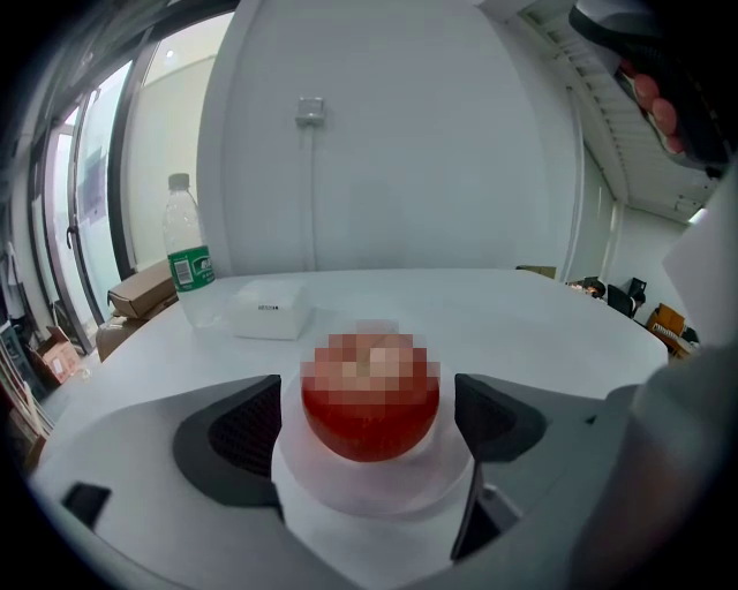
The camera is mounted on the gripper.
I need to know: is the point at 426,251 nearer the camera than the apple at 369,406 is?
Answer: no
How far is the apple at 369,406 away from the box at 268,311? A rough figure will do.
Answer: approximately 168 millimetres
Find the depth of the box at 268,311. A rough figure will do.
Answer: approximately 188 millimetres
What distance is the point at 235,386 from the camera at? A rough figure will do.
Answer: approximately 70 millimetres
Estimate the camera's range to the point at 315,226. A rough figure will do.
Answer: approximately 523 millimetres
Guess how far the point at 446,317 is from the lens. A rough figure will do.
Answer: approximately 273 millimetres
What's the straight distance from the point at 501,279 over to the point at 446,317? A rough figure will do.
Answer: approximately 359 millimetres
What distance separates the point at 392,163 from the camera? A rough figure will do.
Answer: approximately 495 millimetres
